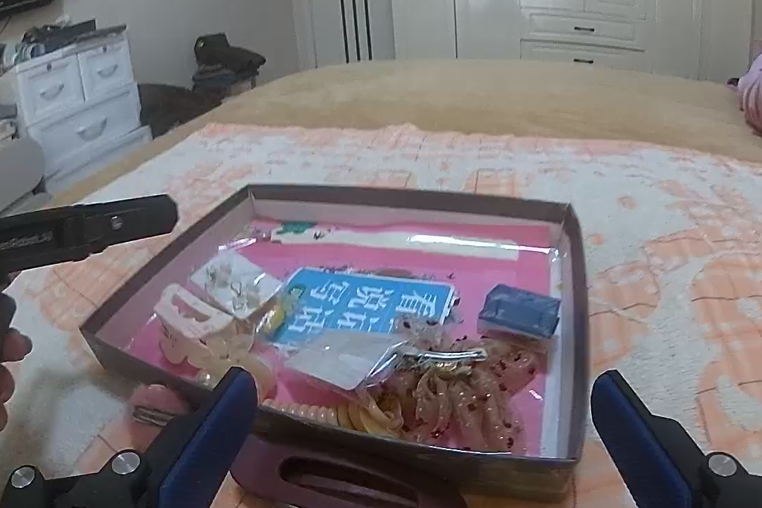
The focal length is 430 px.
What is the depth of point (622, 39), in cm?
211.3
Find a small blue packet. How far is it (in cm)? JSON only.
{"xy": [510, 310], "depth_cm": 23.0}
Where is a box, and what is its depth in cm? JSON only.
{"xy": [342, 214], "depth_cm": 37.5}
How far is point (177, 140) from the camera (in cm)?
74.4
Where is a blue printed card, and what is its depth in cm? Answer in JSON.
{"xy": [330, 300], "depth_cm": 28.4}
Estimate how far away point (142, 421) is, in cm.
16.7
